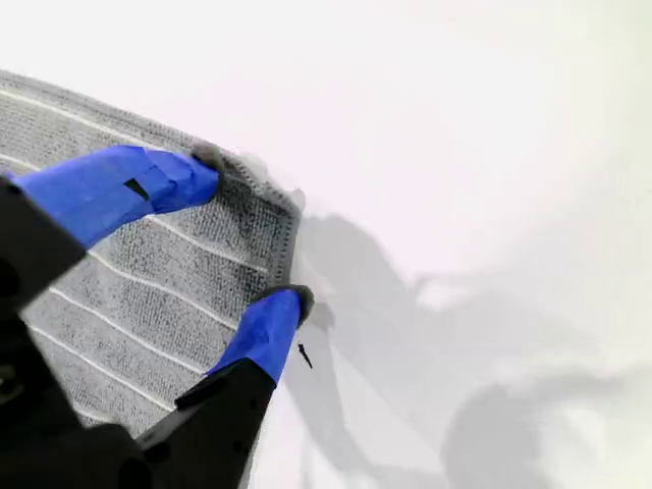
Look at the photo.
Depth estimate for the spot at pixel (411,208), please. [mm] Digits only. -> 142
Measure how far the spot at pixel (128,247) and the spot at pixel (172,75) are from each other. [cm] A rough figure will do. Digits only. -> 7
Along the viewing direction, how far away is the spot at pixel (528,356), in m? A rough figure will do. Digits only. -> 0.14
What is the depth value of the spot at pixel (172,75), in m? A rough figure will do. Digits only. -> 0.16
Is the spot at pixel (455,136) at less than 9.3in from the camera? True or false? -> True.
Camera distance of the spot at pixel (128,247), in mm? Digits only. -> 181
